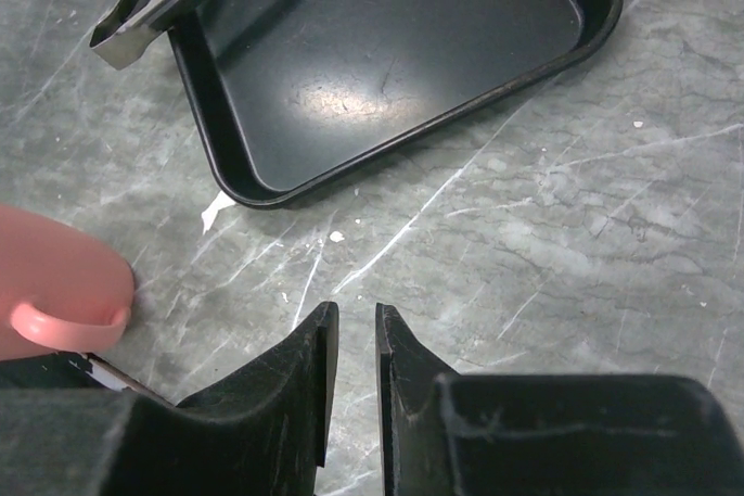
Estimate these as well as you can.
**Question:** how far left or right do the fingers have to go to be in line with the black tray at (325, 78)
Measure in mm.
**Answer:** 25 mm to the left

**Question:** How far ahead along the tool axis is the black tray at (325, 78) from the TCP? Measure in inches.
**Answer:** approximately 7.6 in

